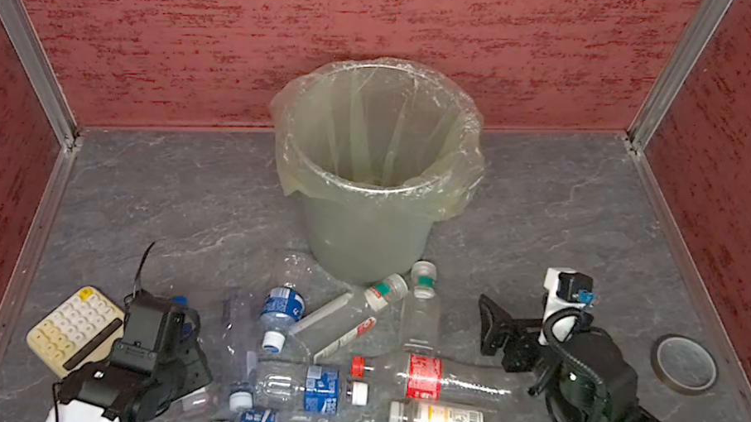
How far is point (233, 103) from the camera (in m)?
1.22
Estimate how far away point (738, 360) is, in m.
0.98
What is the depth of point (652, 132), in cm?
123.3
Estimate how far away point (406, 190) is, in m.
0.78
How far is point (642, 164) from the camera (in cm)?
124.8
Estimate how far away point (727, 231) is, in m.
1.01
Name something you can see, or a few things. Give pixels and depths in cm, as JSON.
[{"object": "green cap slim bottle", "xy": [344, 314], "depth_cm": 96.7}, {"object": "tape roll", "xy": [682, 359], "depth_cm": 93.6}, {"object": "clear green bin liner", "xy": [409, 131], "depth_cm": 98.0}]
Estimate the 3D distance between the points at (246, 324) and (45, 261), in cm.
39.2
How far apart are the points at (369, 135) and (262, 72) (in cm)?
26.8
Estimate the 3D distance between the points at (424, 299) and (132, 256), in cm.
51.3
